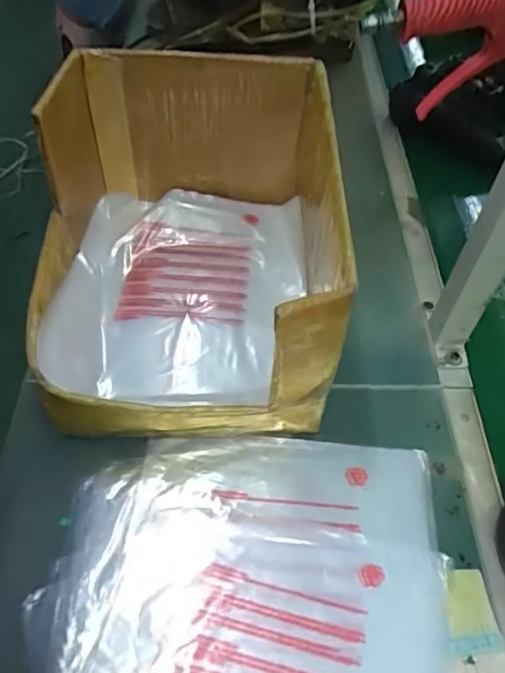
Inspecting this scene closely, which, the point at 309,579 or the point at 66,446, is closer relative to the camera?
the point at 309,579

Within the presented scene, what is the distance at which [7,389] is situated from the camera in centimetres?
143.7

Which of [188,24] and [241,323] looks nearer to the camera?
[241,323]

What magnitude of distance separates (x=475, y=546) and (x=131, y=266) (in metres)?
0.548

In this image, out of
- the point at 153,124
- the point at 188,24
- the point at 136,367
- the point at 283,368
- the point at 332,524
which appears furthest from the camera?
the point at 188,24

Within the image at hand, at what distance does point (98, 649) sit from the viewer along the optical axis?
457 mm

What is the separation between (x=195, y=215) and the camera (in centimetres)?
79.6

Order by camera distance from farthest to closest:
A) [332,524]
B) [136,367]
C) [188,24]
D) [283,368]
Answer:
[188,24] > [136,367] > [332,524] > [283,368]

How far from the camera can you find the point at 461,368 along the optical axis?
66.0 cm

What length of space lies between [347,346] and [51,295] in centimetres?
41.0

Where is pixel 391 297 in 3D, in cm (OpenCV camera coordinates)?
(19.1, -5.1, 72.4)

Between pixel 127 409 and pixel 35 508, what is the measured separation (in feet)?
0.504

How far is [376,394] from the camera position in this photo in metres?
0.645

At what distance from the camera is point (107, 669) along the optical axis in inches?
17.70

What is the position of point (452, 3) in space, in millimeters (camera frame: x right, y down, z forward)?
(141, -233, 386)

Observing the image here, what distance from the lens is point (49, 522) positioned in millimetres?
556

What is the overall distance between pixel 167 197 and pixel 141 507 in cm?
45.6

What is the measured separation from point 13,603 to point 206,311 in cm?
39.0

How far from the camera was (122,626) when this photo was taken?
1.548 ft

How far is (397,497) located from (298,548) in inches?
4.79

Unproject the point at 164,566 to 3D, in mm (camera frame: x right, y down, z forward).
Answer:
(-86, 226, 508)

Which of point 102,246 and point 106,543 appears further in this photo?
point 102,246

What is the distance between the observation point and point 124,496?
0.552m
